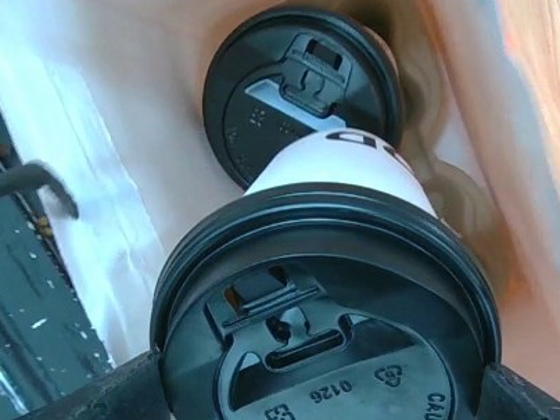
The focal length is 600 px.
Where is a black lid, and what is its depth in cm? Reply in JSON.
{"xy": [325, 313], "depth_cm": 13.0}
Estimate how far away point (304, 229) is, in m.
0.13
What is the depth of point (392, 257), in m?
0.13
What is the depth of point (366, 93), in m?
0.26
